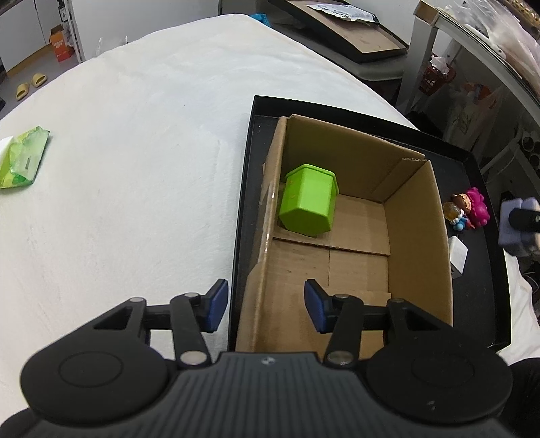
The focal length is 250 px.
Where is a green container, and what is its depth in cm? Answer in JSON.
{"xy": [308, 204], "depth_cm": 21.3}
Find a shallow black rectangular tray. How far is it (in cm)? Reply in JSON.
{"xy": [454, 170], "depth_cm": 35.2}
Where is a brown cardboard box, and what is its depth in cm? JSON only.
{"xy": [385, 247], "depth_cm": 25.9}
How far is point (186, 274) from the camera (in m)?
0.226
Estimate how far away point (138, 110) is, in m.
0.313
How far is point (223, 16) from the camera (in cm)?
50.0
